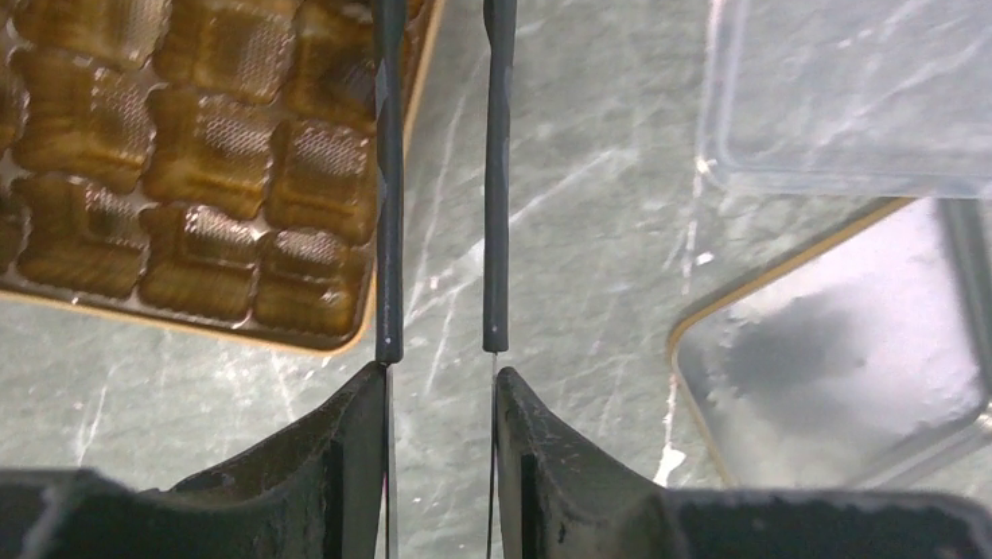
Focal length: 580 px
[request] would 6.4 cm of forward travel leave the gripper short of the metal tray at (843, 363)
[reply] yes
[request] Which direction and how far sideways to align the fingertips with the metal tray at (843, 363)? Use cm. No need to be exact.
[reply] right 23
